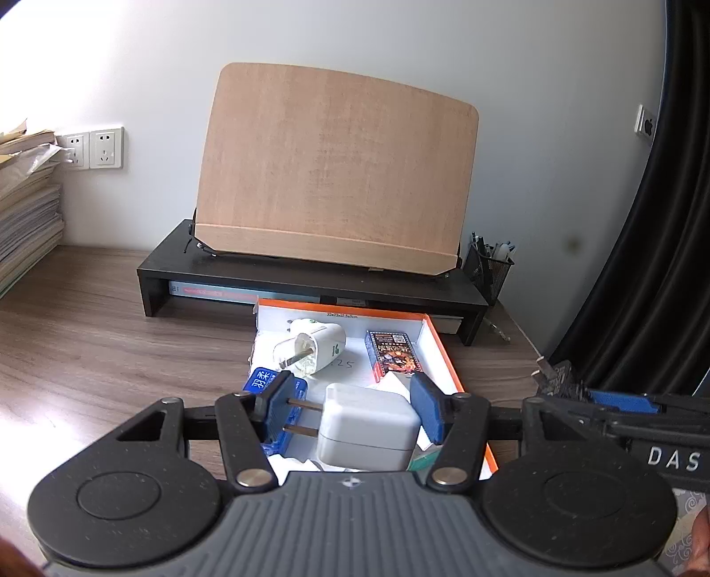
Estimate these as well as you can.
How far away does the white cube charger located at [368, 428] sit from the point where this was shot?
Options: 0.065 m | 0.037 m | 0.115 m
0.115 m
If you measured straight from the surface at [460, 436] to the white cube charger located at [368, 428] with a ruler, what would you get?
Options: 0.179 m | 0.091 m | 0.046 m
0.046 m
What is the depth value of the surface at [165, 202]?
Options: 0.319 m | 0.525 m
0.525 m
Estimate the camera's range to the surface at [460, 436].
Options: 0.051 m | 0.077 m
0.077 m
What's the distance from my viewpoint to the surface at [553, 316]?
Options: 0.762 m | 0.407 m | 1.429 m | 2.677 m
0.762 m
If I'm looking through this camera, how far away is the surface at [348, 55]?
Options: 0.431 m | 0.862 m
0.431 m
